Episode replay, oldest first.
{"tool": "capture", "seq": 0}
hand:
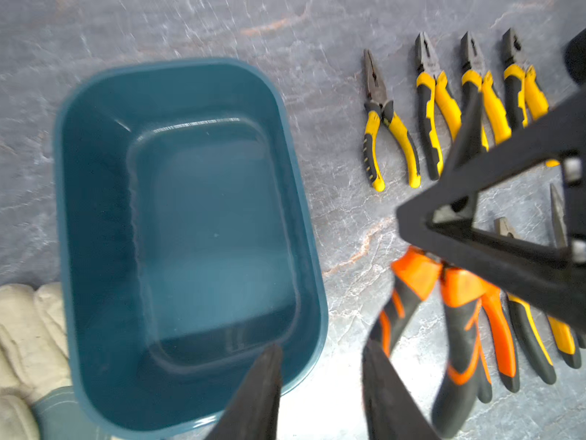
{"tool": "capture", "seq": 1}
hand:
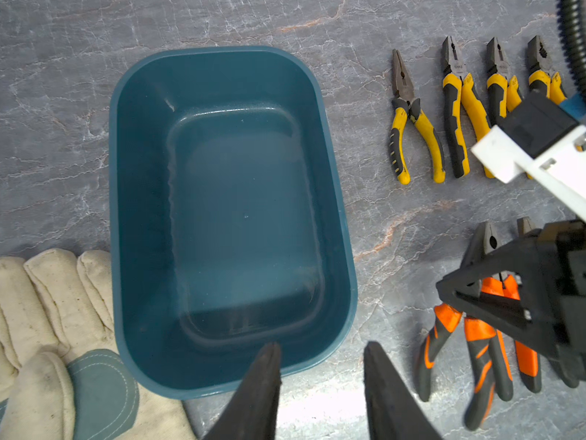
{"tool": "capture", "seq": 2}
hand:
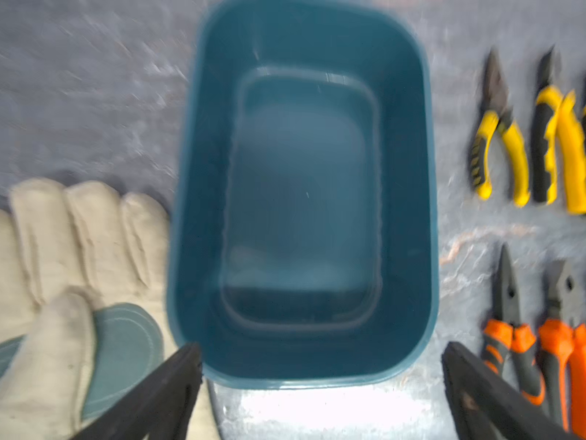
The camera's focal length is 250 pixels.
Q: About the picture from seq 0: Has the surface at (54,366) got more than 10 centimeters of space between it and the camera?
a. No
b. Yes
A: b.
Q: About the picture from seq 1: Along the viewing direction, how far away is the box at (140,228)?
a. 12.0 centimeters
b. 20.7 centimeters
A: b.
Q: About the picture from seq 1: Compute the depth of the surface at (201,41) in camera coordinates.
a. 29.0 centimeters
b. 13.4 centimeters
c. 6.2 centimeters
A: a.
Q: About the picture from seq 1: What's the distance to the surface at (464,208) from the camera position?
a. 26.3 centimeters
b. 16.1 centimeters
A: a.
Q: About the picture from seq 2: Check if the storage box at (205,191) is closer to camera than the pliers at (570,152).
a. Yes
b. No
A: a.
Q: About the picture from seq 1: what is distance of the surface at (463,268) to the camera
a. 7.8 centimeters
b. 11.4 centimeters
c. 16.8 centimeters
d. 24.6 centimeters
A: c.
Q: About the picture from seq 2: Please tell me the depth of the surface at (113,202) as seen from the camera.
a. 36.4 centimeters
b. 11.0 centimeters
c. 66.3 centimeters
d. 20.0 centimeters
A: d.
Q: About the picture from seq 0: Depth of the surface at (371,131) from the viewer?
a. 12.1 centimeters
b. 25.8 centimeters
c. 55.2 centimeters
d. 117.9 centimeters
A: b.
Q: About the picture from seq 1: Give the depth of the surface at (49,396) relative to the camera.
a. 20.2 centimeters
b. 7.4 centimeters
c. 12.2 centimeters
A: a.
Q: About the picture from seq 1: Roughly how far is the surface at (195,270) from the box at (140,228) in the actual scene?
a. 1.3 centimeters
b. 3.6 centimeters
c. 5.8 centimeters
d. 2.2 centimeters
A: c.
